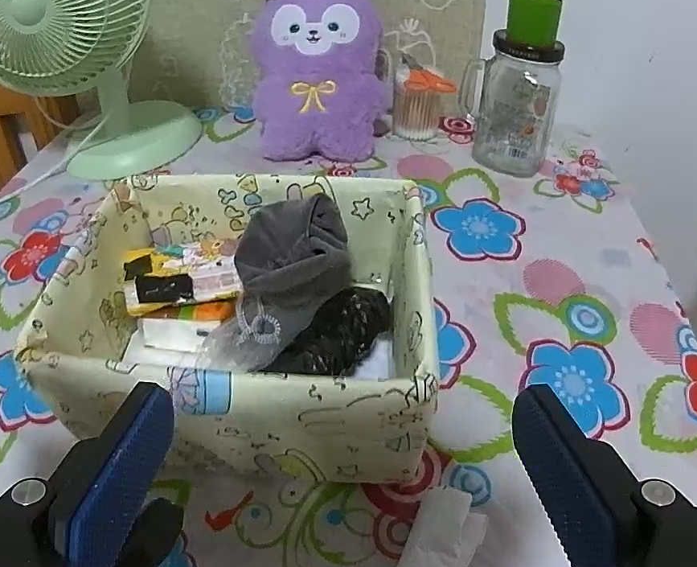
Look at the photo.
The spot at (x=572, y=37) is at a depth of 504 millimeters.
The camera is separated from the fabric box near (x=297, y=415) by 198 millimeters.
From the viewpoint of this photo, the grey sock near (x=293, y=249) is 261 millimeters away.
Of the two, the purple plush toy near (x=317, y=68) and the green fan near (x=55, y=27), the one nearest the camera is the green fan.
The yellow cartoon pouch near (x=178, y=282) has a depth from the camera of 273 millimeters.
The spot at (x=494, y=322) lies at roughly 344 millimeters from the camera.
